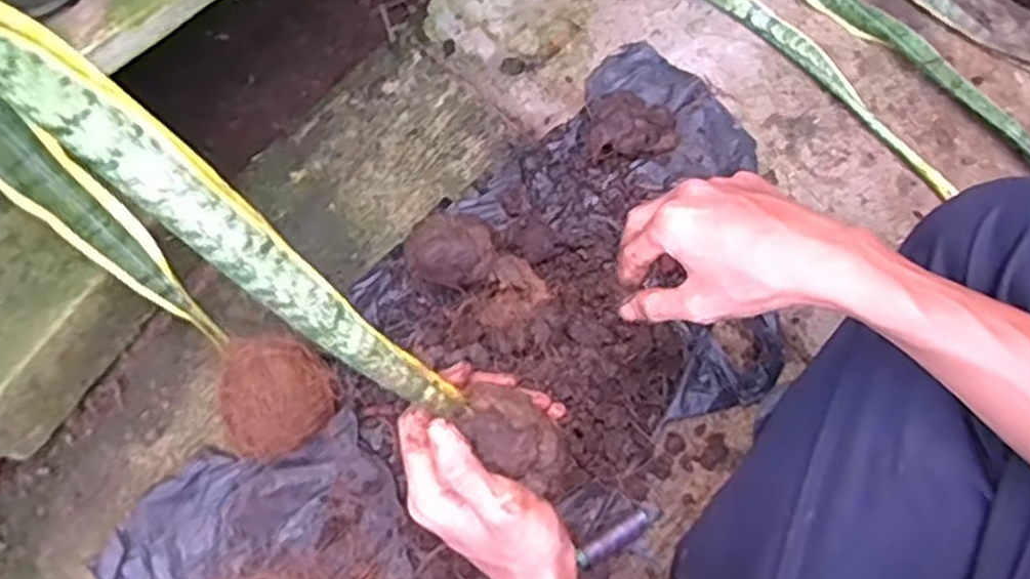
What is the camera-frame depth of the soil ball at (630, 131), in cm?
72.8
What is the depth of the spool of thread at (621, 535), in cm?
59.4
